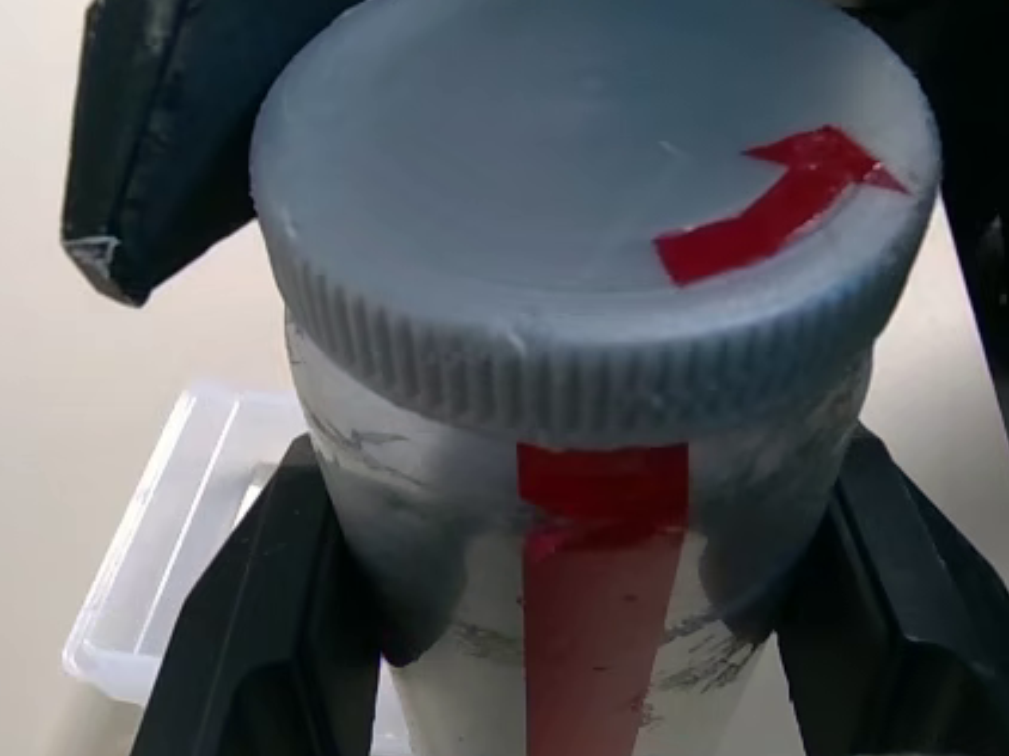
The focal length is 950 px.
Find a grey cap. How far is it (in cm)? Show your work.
Location: (570, 173)
Endpoints: (254, 197), (931, 197)
Apparent span = 931 - 254 = 677 px
Physical span: about 5.0 cm
Depth = focal length * physical span / apparent span = 950 * 5.0 / 677 = 7.0 cm
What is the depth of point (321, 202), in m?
0.07
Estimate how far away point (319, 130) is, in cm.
7.5
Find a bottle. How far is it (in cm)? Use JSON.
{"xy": [594, 582], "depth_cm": 8.0}
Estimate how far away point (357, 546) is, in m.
0.09
